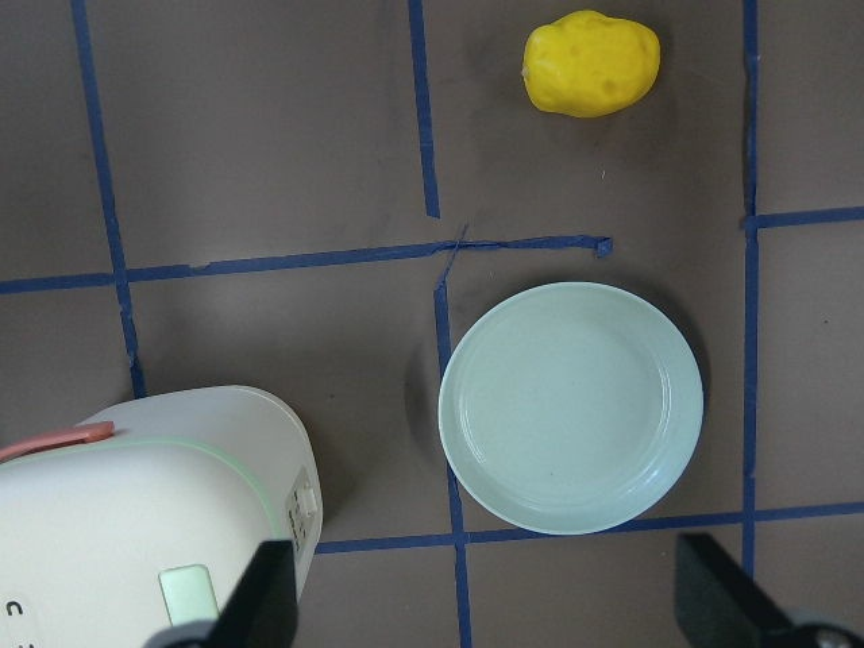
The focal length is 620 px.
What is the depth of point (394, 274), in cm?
47.9
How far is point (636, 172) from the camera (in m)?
0.463
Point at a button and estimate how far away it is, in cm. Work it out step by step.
Position in the image: (186, 587)
Endpoints: (165, 600), (213, 589)
Apparent size = √((213 − 165)² + (600 − 589)²) = 49 px
True size ≈ 2.5 cm
Distance = focal length × true size / apparent size = 620 × 2.5 / 49 = 31.6 cm
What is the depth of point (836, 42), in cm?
44.4
